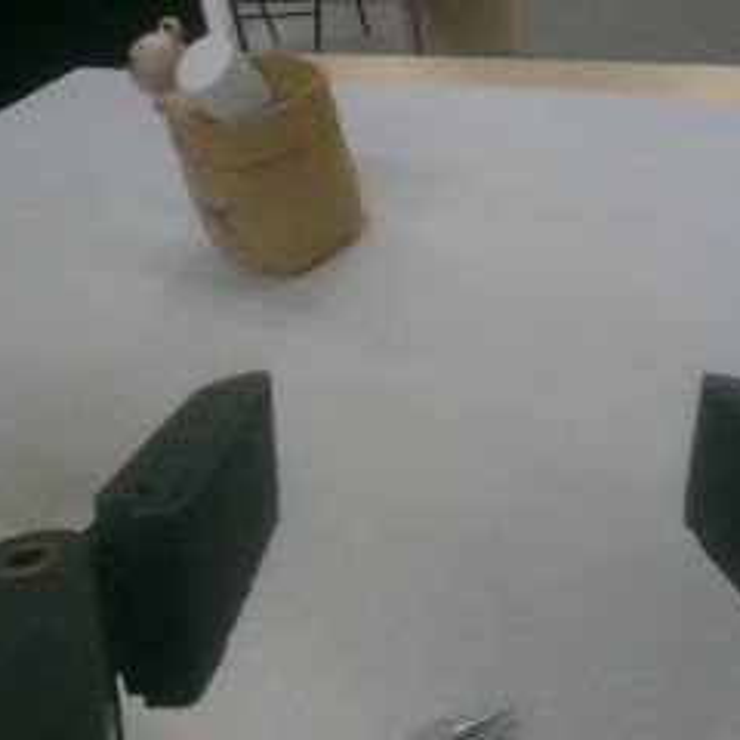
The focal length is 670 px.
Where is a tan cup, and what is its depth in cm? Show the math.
Pixel: (269, 177)
Opposite edges: (193, 194), (344, 139)
Size in the image = √((344 − 193)² + (194 − 139)²) = 161 px
Actual size ≈ 7.2 cm
Distance from the camera = focal length × actual size ÷ size in the image = 670 × 7.2 ÷ 161 = 30.0 cm
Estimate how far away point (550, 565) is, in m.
0.191
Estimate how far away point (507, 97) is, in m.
0.421
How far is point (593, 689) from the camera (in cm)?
16.6
